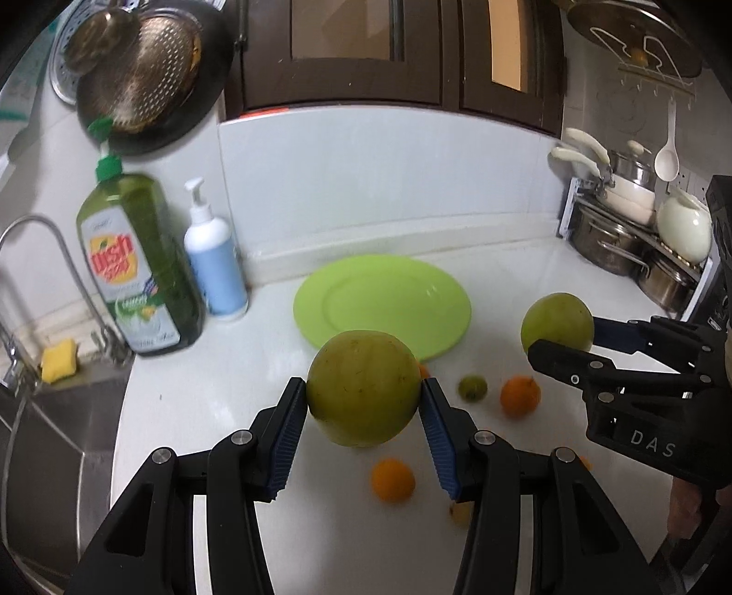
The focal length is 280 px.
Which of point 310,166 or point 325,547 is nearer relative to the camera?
point 325,547

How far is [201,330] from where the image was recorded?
33.1 centimetres

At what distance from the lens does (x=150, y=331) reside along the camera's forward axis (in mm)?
262

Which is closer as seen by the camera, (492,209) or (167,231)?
(167,231)

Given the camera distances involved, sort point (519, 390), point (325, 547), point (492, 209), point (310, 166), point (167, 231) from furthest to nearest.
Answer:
point (492, 209) → point (310, 166) → point (167, 231) → point (519, 390) → point (325, 547)

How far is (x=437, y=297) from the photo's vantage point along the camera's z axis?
0.368m

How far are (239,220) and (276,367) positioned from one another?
21.7 cm

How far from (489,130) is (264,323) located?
48.5 cm

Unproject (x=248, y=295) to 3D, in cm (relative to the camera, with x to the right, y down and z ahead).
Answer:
(-17.3, -0.4, 39.5)

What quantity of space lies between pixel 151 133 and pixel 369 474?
43.1 centimetres

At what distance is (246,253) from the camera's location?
0.396 metres

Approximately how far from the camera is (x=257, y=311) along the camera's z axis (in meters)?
0.365

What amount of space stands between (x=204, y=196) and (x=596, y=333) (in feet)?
1.452

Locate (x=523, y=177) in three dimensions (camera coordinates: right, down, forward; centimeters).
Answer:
(32.9, -25.5, 48.9)

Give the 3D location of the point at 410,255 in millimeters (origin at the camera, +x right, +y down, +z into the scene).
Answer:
(77, -72, 483)

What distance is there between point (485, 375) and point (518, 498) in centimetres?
24.8

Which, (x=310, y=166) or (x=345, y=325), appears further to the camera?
(x=310, y=166)

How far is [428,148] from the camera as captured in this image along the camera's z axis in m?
0.399

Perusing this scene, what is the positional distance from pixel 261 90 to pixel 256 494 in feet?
1.527

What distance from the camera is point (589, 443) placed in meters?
0.189

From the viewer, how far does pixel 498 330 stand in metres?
0.330

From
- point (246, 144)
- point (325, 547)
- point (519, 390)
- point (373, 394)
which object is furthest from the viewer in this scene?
point (246, 144)

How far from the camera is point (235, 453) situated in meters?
0.063
